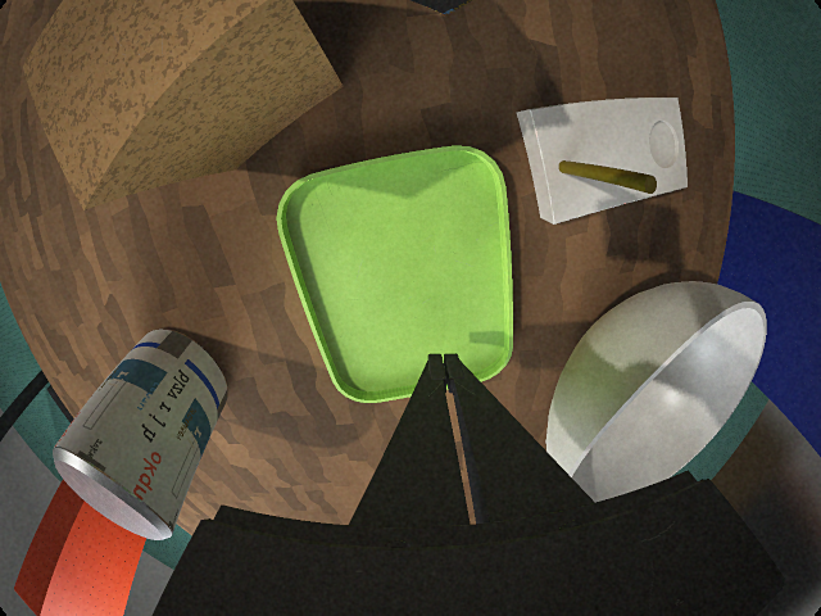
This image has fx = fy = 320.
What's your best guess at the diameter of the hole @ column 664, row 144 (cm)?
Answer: 2.8
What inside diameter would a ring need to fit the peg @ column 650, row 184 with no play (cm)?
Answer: 0.6
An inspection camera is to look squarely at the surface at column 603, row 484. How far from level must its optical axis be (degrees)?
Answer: 10
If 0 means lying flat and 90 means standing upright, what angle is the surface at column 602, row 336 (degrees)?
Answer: 63
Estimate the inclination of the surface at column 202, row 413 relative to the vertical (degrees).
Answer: 0
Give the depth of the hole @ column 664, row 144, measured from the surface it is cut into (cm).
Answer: 0.3
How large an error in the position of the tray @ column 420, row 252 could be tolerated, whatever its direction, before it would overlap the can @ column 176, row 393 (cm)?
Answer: 7.2
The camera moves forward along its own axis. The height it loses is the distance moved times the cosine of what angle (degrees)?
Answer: 28
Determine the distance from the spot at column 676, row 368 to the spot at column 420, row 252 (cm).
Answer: 22.1
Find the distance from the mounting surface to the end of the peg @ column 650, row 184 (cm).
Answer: 5.7
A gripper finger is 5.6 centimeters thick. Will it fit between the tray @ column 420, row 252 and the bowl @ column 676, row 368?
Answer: No
